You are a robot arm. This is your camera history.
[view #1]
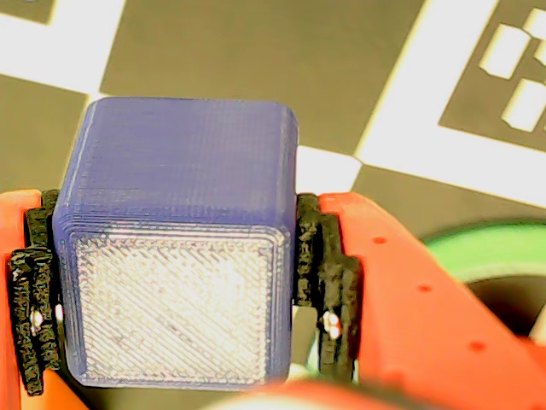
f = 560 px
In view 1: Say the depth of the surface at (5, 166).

7.6 inches

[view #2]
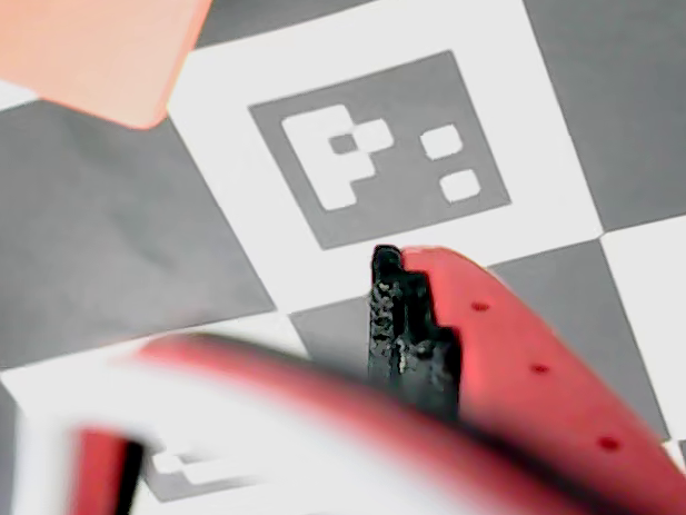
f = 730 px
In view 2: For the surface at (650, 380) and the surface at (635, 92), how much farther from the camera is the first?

2.5 inches

